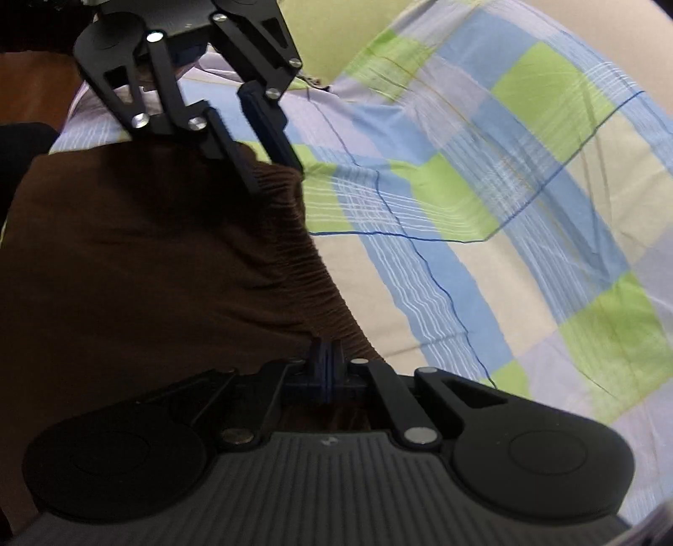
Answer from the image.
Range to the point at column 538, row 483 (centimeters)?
Depth: 3.6 centimeters.
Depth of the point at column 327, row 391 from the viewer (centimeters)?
About 9.6 centimeters from the camera.
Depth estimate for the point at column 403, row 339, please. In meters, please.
About 0.272 meters from the camera.
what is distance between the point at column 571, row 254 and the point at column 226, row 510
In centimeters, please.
The distance is about 46.1 centimeters.
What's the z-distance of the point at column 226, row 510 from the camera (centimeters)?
3.5 centimeters or so.
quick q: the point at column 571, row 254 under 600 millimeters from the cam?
yes
